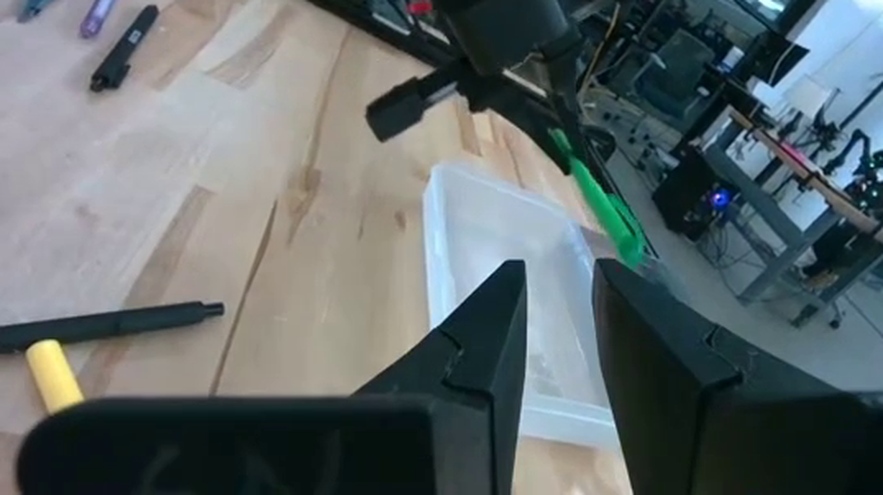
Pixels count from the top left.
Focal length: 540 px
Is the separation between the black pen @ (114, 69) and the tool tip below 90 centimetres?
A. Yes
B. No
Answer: A
